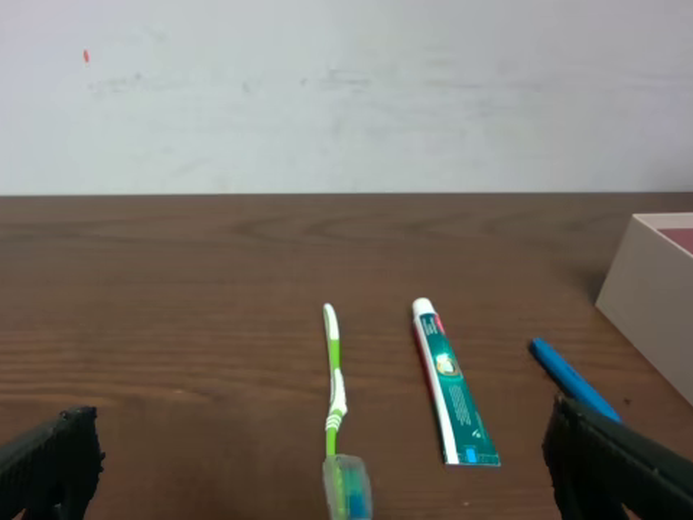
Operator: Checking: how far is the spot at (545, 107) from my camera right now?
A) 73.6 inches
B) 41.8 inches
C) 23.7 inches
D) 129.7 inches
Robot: C)
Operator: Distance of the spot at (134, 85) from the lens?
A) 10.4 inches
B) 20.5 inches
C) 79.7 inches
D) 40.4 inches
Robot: B)
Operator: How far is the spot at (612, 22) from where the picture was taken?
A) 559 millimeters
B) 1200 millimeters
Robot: A)
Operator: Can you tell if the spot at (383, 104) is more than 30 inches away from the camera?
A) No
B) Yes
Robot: A)
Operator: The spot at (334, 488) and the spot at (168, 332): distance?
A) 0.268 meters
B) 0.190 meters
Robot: B)
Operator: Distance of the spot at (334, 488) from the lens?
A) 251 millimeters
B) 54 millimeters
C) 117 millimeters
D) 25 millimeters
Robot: A)
